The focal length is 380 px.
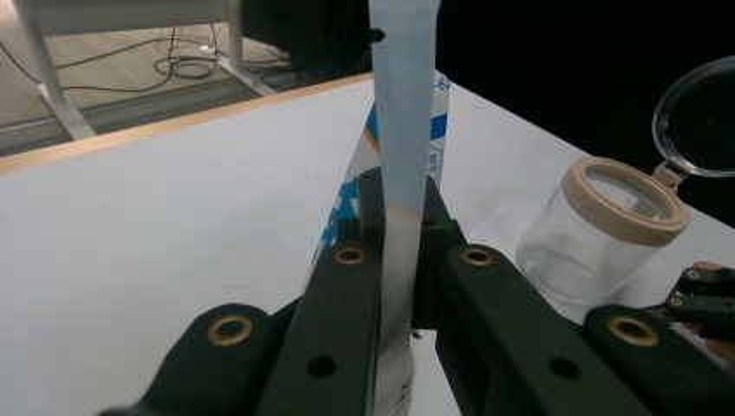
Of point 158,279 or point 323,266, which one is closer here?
point 323,266

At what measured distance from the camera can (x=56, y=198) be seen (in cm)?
27.5

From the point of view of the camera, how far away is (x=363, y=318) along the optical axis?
61mm

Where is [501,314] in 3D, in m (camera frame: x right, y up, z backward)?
(0.022, -0.017, -0.061)

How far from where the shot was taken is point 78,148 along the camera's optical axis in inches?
13.11

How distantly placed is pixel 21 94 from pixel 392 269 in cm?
192.2

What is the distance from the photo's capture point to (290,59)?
2.102m

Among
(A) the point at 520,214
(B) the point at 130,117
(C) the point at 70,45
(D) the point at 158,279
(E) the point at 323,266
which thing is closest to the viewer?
(E) the point at 323,266

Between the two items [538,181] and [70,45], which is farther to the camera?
[70,45]

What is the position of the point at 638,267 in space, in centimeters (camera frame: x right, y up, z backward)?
(19.1, -4.2, -26.2)

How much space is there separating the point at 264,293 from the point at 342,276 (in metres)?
0.196

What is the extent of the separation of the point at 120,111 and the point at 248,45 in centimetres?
92.4

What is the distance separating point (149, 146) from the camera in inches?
13.40

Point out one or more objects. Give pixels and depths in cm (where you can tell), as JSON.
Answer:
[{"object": "pouch", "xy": [403, 122]}, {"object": "jar", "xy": [609, 227], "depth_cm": 24.5}]

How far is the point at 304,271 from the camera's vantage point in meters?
0.272

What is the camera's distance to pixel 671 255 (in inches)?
14.66

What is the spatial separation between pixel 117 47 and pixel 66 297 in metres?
2.139

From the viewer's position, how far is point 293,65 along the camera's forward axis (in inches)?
81.02
